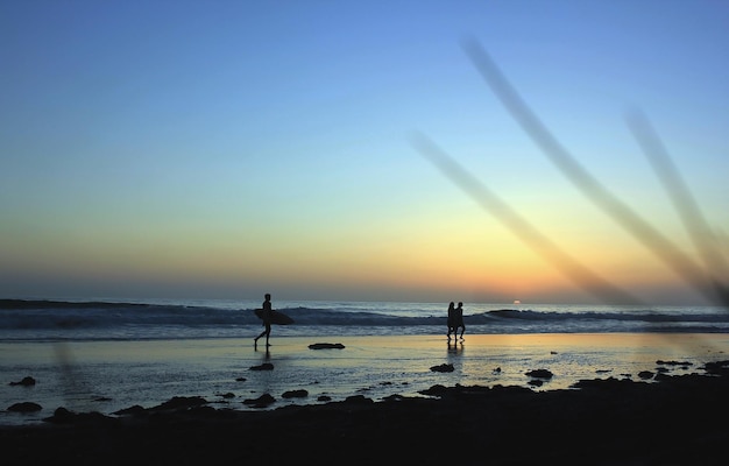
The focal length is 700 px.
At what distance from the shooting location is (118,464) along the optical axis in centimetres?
757

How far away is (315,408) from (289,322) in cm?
1967

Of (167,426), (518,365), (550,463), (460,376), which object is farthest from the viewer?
(518,365)

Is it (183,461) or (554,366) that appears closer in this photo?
(183,461)

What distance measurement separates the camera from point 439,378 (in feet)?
53.4

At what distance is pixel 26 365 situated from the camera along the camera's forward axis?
17797 mm

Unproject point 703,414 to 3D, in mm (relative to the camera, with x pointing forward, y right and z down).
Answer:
(10156, 4957, 2644)

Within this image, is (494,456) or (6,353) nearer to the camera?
(494,456)

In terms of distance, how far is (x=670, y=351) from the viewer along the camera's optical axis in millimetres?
26500

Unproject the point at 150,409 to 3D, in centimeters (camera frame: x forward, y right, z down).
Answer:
(1137, -349, 288)

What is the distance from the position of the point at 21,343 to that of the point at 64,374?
9.61 m

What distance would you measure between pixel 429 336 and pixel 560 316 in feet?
108

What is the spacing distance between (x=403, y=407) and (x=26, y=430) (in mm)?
5561

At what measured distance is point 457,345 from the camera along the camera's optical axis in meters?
28.4

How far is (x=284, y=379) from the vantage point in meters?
15.8

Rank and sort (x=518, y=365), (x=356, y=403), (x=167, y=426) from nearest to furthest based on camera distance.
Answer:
(x=167, y=426)
(x=356, y=403)
(x=518, y=365)

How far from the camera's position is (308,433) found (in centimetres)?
912

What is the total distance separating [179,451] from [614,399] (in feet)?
25.2

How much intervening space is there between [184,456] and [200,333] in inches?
986

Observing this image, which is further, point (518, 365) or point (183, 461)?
point (518, 365)

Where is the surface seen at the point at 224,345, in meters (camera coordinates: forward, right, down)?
(25.94, -5.23, 4.19)

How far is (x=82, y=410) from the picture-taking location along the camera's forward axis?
11.4m

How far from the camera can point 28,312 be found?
3881 centimetres
